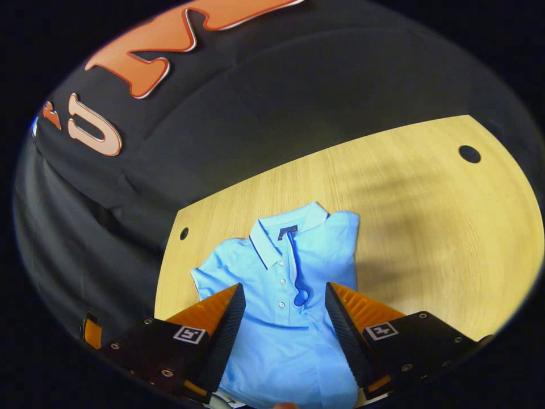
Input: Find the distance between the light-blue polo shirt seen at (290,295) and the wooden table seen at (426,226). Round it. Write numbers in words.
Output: twenty-four centimetres
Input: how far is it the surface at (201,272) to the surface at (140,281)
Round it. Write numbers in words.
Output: fifty-six centimetres
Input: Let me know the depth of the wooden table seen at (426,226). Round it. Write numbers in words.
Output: nineteen centimetres
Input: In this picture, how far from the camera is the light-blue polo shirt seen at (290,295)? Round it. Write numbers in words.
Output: twenty-five centimetres
